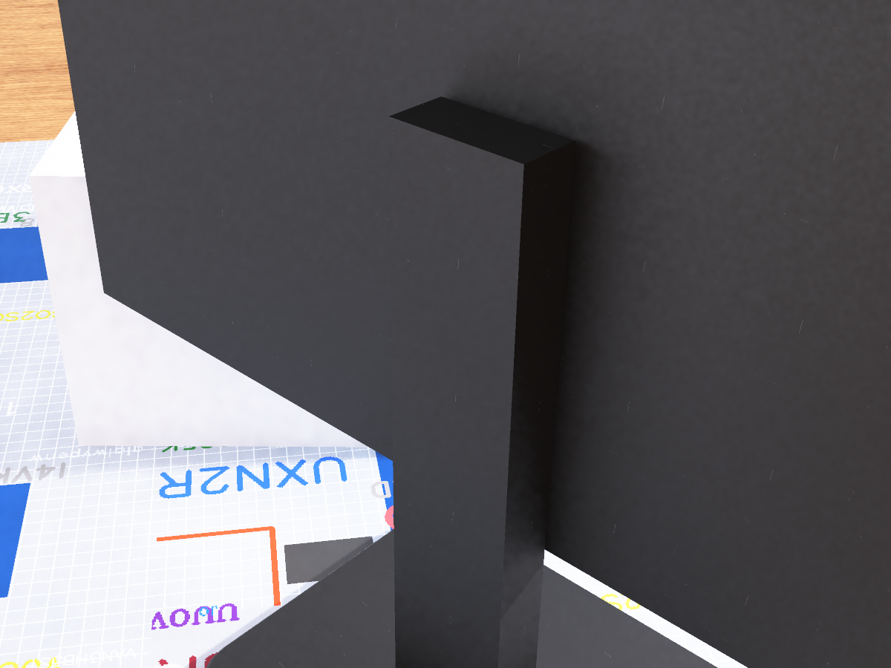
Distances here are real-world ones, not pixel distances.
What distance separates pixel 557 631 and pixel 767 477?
0.719 ft

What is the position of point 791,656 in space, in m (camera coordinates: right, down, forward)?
(0.112, 0.105, 0.384)

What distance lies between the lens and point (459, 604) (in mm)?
454

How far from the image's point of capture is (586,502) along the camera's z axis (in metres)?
0.42

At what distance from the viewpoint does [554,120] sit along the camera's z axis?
365 millimetres

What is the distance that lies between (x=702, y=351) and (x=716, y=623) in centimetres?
10.2

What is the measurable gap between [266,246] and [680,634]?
0.27 metres

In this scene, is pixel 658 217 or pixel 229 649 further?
pixel 229 649

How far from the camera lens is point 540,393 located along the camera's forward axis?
40.1cm

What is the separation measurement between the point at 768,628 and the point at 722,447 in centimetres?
6.5

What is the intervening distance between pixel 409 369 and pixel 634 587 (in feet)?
0.37

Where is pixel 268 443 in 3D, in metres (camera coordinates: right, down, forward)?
(-0.103, 0.064, 0.689)

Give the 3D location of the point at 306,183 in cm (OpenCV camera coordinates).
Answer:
(-5.4, -5.9, 46.1)

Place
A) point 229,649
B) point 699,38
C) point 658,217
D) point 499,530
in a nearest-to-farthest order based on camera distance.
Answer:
point 699,38 → point 658,217 → point 499,530 → point 229,649

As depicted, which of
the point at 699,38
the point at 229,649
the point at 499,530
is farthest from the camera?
the point at 229,649

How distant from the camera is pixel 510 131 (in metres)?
0.37

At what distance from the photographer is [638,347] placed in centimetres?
37.8

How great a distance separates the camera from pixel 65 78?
3948 mm

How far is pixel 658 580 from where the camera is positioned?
413 millimetres

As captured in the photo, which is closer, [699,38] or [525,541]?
[699,38]

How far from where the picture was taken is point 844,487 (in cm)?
34.4

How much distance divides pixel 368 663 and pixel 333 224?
20.7cm
